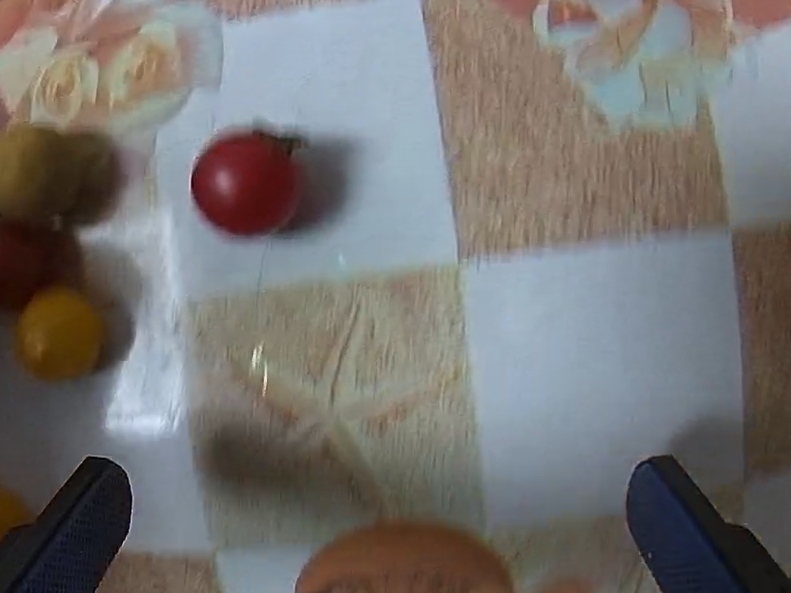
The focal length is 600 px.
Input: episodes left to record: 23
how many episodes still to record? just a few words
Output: 23 episodes
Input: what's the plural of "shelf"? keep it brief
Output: Shelves
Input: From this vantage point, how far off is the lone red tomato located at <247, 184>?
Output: About 11 centimeters from the camera.
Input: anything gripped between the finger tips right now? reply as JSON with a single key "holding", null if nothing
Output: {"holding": null}
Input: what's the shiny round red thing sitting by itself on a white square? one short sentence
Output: It's a small red tomato, like a cherry tomato.
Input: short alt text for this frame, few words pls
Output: Small tomatoes on a checkered tablecloth
